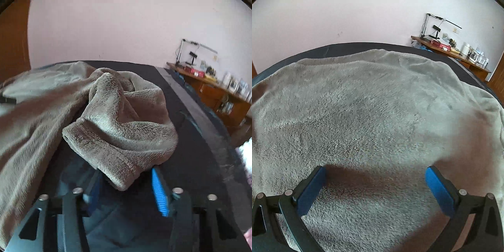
1. Camera-wise, the point at (383, 100) or the point at (371, 130), which is closer?
point at (371, 130)
2. Distance from camera to the garment at (368, 116): does it exceed 30 cm? Return a boolean.
False
3. What's the difference between how far the point at (426, 73) is and how far the point at (391, 225) is from the camera? Give it in centimeters. A rough figure will do. Digits only.
14
4. The point at (430, 74) or the point at (366, 181), which one's closer?
point at (366, 181)
5. i need the depth for the point at (290, 125)
Give it in centimeters. A rough figure will do. Digits only.
13
